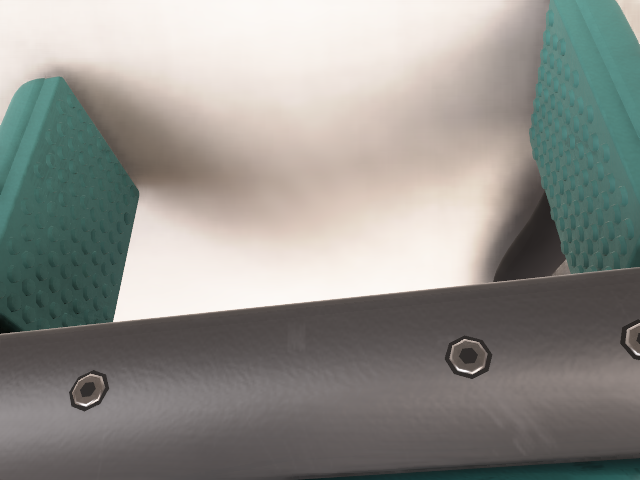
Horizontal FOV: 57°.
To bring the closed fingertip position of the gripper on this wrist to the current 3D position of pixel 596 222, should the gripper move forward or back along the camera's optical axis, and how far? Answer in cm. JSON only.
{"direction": "back", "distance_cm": 3.4}

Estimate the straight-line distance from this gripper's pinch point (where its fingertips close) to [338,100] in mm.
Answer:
8

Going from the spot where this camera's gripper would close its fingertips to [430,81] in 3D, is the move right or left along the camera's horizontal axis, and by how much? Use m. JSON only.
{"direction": "right", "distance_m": 0.026}

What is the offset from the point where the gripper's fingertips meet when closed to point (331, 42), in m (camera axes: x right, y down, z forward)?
(0.004, -0.012, -0.008)

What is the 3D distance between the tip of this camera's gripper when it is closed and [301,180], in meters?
0.03

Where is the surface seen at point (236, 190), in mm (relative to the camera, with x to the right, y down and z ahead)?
(-22, -13, 158)

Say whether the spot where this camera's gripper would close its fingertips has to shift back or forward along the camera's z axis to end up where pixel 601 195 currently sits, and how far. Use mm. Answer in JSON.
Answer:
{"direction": "back", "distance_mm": 38}

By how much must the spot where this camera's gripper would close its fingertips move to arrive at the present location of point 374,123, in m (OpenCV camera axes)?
(0.015, 0.001, 0.011)

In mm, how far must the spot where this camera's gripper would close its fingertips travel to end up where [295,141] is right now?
16

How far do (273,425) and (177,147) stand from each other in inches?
3.80

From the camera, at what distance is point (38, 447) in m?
0.07

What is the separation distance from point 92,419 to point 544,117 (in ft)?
0.33

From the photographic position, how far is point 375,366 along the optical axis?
0.06m

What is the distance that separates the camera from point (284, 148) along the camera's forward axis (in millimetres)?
145

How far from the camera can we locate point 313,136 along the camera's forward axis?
0.466ft

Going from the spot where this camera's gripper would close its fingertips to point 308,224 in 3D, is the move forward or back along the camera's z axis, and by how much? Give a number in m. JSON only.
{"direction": "forward", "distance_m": 0.042}

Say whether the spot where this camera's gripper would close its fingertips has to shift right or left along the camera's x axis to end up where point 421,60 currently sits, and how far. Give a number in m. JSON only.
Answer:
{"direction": "right", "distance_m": 0.023}

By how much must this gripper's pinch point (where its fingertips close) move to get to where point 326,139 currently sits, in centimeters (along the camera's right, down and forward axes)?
(0.4, 0.4, 1.5)

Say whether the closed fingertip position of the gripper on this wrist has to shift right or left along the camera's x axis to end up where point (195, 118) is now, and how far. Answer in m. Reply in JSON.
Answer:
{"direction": "left", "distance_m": 0.027}

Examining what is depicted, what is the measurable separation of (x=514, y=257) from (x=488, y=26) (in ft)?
0.23
